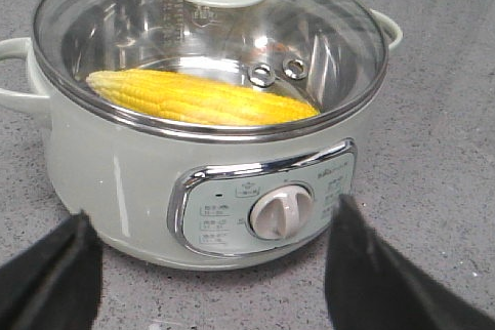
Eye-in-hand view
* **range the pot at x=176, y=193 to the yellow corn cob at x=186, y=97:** 6.9 cm
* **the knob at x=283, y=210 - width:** 4.0 cm
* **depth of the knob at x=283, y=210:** 29.0 cm
